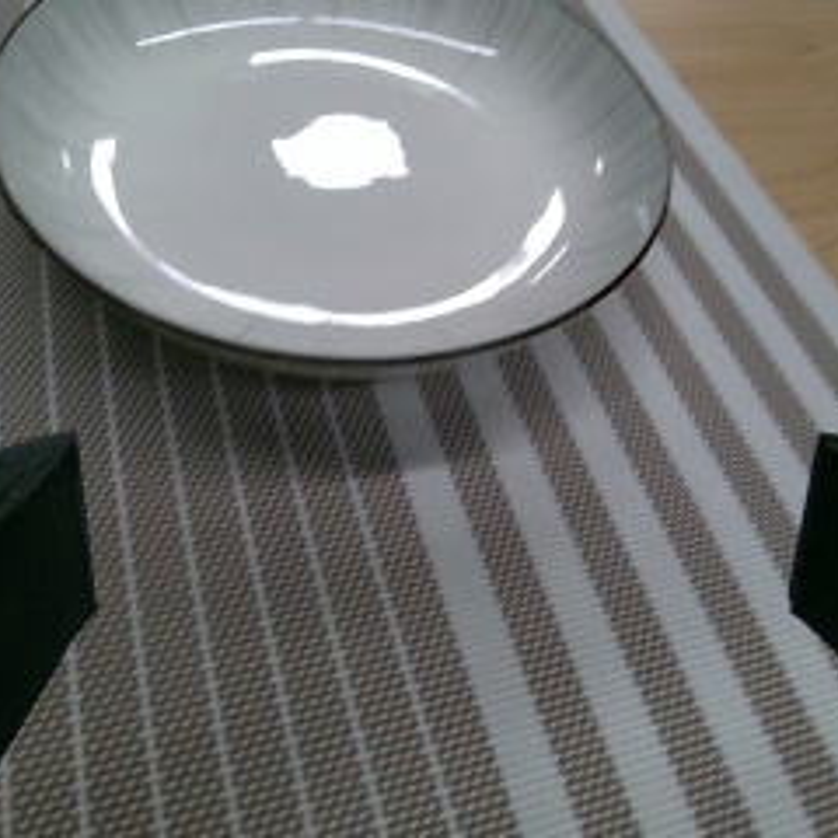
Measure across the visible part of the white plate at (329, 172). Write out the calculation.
Real span ≈ 16.3 cm
Edge pixels: (5, 186), (665, 186)
Span in pixels = 665 − 5 = 660 px
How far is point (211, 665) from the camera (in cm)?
15.0
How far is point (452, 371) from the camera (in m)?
0.195
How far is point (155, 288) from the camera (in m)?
0.190
